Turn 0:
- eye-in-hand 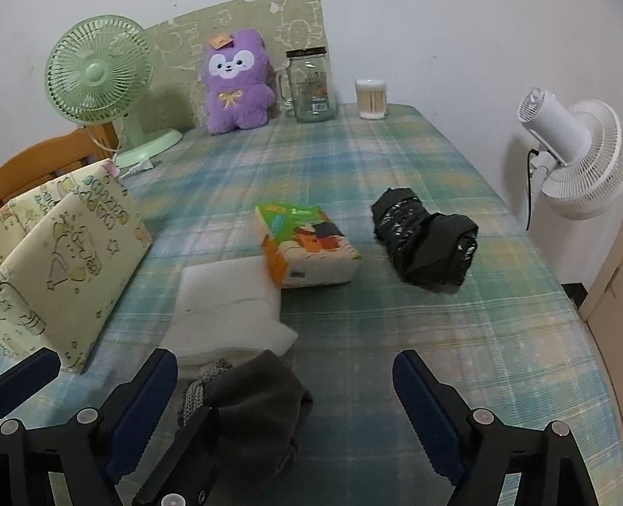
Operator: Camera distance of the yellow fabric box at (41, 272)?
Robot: about 5.2in
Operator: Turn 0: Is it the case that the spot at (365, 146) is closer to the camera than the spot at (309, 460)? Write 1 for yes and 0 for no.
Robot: 0
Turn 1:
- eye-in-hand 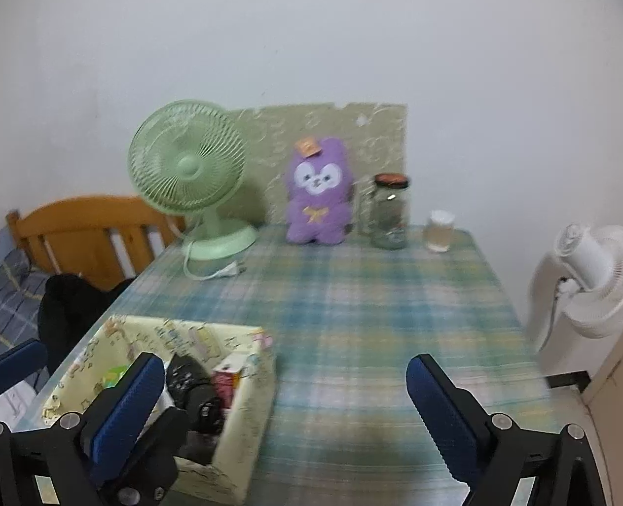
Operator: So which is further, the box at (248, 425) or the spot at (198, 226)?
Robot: the spot at (198, 226)
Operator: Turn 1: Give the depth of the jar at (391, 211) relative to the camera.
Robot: about 22.6in
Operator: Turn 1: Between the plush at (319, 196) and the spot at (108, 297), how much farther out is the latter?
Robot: about 10.3in
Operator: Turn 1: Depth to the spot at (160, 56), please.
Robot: about 21.9in
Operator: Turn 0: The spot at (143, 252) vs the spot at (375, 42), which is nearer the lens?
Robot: the spot at (143, 252)
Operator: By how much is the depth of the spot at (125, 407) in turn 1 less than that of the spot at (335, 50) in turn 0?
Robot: 18.2in
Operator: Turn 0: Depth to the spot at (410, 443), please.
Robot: about 4.7in
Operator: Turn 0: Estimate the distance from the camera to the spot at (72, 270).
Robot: about 6.4in
